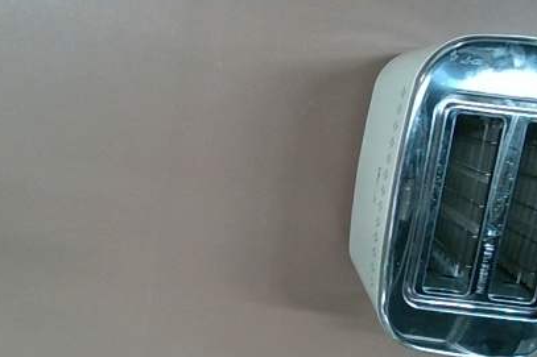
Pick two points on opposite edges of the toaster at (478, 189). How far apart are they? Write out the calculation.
Real span ~ 24.6 cm
Endpoints: (445, 353), (509, 36)
Apparent span = sqrt((509 - 445)**2 + (353 - 36)**2) = 323 px
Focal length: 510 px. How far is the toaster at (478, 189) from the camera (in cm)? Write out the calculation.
Depth = focal length * real span / apparent span = 510 * 24.6 / 323 = 38.8 cm
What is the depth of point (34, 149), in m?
0.569
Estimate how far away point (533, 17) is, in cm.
52.3
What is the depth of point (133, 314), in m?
0.606
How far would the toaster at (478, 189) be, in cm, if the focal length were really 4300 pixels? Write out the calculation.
Depth = focal length * real span / apparent span = 4300 * 24.6 / 323 = 327.5 cm
